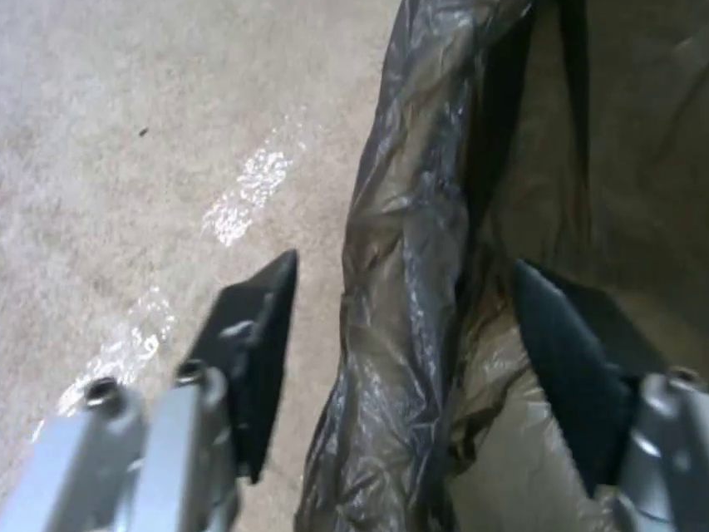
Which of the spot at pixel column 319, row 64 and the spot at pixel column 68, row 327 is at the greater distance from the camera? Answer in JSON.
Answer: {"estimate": "spot at pixel column 319, row 64"}
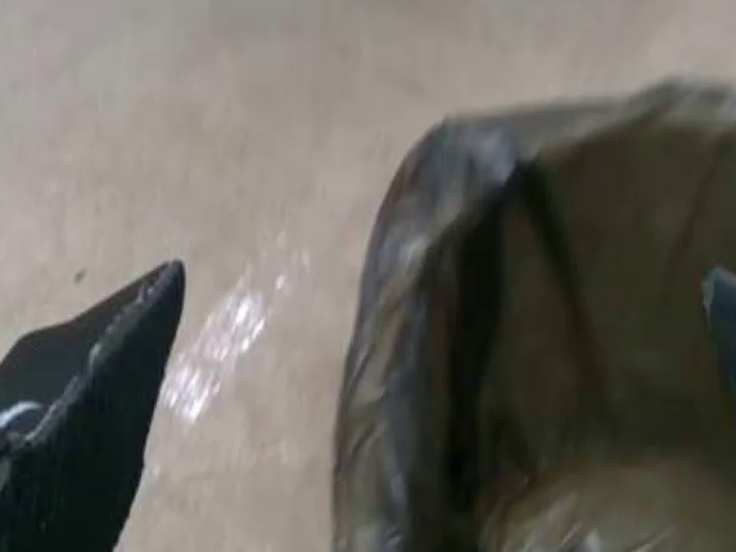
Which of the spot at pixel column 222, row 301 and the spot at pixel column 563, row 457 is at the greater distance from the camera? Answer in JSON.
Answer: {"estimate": "spot at pixel column 222, row 301"}
